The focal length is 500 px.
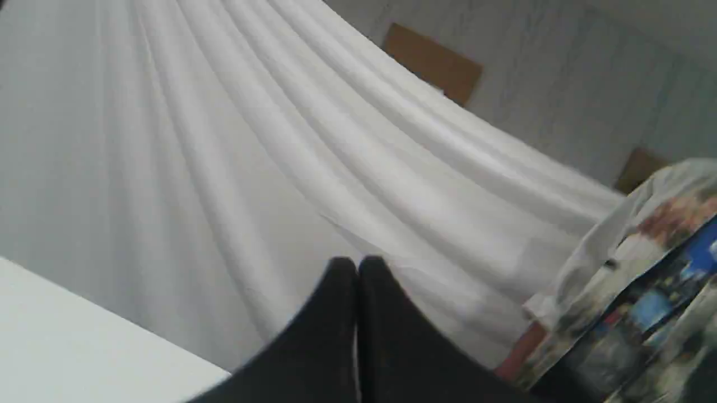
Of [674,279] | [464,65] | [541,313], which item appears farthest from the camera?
[464,65]

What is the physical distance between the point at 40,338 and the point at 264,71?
0.74m

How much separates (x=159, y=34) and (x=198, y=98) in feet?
0.53

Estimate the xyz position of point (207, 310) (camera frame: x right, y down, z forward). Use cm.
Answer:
(-32.7, 31.1, 114.1)

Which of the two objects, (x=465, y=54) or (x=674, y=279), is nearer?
(x=674, y=279)

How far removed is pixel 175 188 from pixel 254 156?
190 mm

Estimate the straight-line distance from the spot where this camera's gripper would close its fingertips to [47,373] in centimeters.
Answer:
53.6

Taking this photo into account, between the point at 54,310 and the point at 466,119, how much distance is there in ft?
2.92

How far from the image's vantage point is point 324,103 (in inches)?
46.42

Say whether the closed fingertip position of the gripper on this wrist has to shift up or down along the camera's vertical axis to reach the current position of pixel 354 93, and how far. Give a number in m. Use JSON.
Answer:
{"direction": "up", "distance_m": 0.217}

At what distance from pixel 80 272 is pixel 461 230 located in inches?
35.04

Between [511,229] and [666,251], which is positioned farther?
[511,229]

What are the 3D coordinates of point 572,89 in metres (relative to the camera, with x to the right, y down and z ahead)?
(1.848, -0.694, 4.275)

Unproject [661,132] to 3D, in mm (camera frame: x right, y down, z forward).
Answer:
(2600, -335, 4278)

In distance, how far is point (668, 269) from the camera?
72.4 cm

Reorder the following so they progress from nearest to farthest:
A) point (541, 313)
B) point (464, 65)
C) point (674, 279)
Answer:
point (674, 279), point (541, 313), point (464, 65)

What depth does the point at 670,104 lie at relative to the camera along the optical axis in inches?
168.67

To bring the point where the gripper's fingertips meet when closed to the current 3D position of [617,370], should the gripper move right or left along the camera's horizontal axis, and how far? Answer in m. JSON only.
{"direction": "right", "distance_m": 0.395}

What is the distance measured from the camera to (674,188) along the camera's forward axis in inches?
32.15

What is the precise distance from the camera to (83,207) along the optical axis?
117.5 cm

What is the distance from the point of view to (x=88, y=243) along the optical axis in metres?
1.17

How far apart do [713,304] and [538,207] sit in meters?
0.53

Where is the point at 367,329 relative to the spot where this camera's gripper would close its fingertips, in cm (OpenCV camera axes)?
(0.1, 0.1, -2.5)

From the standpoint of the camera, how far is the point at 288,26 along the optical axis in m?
1.17

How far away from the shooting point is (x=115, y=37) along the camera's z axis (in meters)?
1.14

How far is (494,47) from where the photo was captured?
4273 mm
